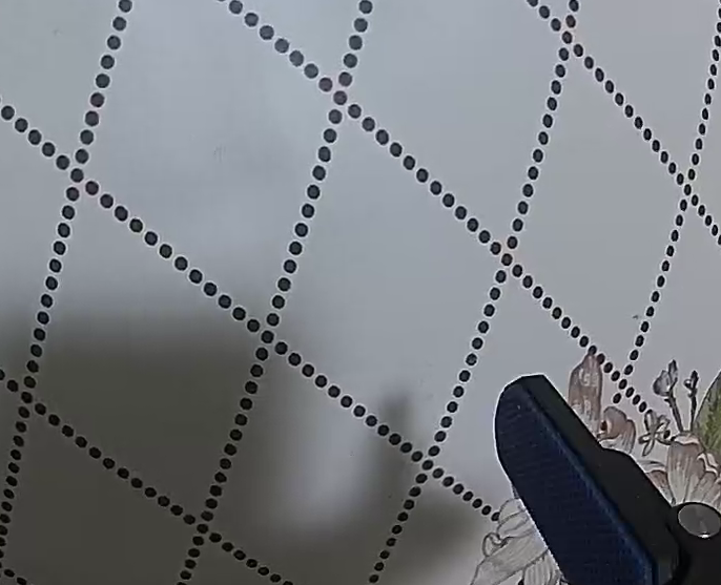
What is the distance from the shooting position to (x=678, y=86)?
17.5 cm

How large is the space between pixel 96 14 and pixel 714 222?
0.194 m

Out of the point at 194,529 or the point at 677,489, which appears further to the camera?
the point at 677,489

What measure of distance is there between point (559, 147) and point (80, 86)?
12.7cm

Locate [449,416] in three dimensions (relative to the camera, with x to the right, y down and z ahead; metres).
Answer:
(0.026, 0.036, 0.183)

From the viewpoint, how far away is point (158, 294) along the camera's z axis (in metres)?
0.156

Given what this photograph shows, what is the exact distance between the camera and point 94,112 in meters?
0.141

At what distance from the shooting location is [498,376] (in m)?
0.184

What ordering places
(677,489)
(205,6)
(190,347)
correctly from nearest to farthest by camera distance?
1. (205,6)
2. (190,347)
3. (677,489)

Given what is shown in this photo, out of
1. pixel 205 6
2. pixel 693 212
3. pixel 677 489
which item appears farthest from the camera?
pixel 677 489

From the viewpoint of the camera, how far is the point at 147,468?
0.168m

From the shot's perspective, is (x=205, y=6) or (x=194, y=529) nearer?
(x=205, y=6)

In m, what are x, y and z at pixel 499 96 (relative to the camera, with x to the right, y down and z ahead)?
(0.038, -0.050, 0.163)

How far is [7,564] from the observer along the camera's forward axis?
168 mm

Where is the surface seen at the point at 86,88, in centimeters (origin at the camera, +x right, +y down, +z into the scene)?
(-6.5, -4.8, 13.9)

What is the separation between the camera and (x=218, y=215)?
155 mm

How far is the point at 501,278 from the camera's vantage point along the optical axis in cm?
17.6

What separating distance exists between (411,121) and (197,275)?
0.218 feet

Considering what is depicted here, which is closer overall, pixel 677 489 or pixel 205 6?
pixel 205 6

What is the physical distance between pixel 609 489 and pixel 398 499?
0.360 feet

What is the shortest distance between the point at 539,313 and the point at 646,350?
0.150 feet

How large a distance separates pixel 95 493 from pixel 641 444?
17.4 cm

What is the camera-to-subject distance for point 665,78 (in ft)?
0.569
